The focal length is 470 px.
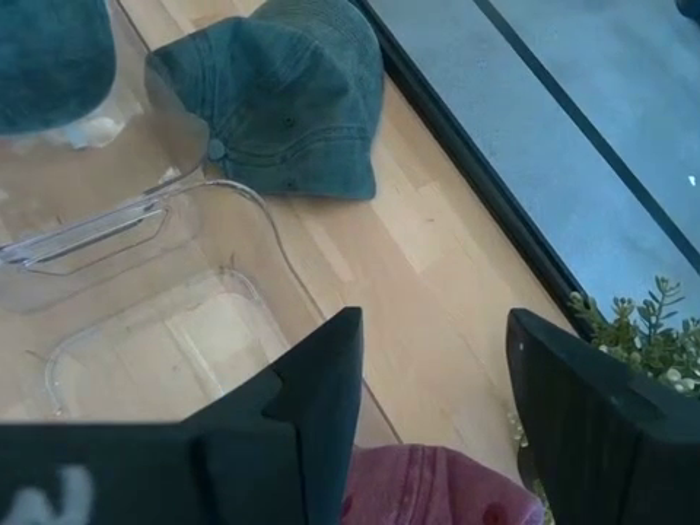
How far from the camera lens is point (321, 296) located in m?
0.379

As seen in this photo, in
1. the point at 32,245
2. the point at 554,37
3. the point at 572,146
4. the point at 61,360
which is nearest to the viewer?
the point at 32,245

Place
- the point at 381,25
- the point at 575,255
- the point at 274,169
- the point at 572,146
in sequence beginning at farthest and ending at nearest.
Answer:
the point at 572,146 > the point at 575,255 > the point at 381,25 > the point at 274,169

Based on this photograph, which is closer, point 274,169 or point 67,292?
point 67,292

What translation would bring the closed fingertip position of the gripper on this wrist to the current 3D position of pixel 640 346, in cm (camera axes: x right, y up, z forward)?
(14.2, -2.8, 14.2)

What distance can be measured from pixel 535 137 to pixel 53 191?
1624 mm

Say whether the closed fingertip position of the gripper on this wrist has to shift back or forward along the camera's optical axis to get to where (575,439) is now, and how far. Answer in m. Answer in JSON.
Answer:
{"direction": "back", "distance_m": 0.032}

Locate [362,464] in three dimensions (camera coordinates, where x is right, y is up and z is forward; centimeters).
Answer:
(0.6, -8.4, 19.8)

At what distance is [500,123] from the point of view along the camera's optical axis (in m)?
1.654

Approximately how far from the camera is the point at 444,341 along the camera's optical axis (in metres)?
0.384

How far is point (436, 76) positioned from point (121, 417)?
5.290 feet

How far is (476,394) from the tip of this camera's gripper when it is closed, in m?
0.291

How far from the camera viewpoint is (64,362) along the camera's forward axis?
0.327 m

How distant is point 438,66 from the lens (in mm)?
1691

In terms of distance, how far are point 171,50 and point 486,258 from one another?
29.7 cm

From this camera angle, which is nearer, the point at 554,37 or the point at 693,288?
the point at 693,288

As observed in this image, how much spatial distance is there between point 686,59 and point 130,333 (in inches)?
102.35

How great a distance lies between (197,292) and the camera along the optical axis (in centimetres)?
36.1

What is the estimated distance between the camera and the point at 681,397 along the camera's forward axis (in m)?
0.062

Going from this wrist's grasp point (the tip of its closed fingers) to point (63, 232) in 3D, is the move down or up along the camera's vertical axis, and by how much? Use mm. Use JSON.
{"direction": "up", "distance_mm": 34}

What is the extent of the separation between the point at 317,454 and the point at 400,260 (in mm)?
337

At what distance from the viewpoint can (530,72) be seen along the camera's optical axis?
5.873ft

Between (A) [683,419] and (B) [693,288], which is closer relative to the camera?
(A) [683,419]

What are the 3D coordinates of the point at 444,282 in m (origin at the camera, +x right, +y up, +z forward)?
(0.081, -0.017, 0.404)

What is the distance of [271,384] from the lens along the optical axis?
0.073 meters

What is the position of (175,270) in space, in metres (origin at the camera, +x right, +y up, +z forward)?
(-0.128, -0.006, 0.364)

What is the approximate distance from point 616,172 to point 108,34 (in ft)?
5.845
